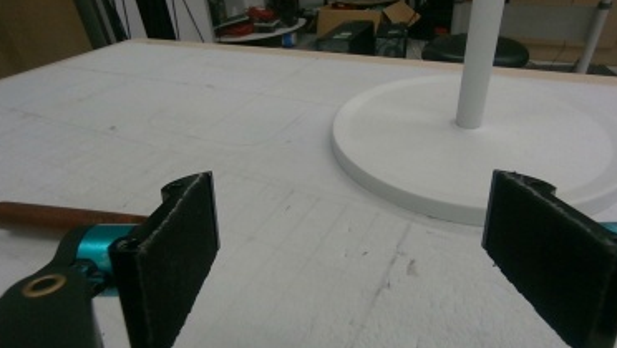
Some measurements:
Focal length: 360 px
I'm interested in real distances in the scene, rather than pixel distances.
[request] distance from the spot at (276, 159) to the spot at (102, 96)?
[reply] 277 mm
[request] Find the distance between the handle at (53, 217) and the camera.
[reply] 208 mm
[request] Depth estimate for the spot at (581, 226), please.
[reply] 66 mm
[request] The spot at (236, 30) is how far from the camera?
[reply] 2911 mm
